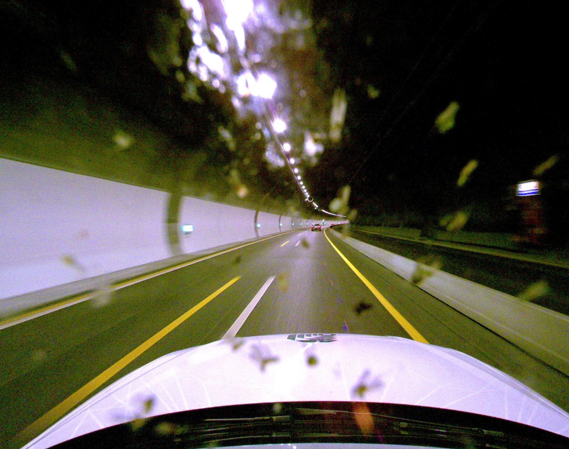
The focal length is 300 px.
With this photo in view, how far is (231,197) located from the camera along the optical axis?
23.7 metres

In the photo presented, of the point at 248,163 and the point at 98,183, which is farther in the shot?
the point at 248,163

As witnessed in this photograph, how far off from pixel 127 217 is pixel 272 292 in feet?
25.0

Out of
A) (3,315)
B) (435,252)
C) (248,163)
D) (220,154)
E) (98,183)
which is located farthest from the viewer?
(248,163)

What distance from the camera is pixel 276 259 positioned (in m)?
12.6

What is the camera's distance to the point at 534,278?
721 centimetres

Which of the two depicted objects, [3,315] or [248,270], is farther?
[248,270]

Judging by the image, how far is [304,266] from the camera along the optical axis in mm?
10368

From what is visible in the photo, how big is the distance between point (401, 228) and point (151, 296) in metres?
31.0

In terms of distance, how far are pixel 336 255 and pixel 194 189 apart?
28.2 feet

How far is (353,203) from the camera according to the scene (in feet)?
218

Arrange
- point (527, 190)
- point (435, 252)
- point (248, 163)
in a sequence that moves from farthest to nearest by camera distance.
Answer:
point (248, 163) > point (435, 252) > point (527, 190)

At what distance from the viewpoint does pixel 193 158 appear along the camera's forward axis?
573 inches

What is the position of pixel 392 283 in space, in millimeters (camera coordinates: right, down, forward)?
(2682, 1430, 7152)

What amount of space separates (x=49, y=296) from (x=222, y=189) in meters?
14.7

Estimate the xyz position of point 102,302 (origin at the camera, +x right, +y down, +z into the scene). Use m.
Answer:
(-3.58, 1.53, 6.22)

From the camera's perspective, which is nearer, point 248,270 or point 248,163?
point 248,270

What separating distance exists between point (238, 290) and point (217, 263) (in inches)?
209

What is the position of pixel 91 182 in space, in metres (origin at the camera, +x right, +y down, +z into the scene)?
(-5.81, -1.25, 9.46)

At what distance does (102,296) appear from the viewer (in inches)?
266

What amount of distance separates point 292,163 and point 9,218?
24.0m

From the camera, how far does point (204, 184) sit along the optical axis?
1746cm

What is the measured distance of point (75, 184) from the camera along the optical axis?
352 inches
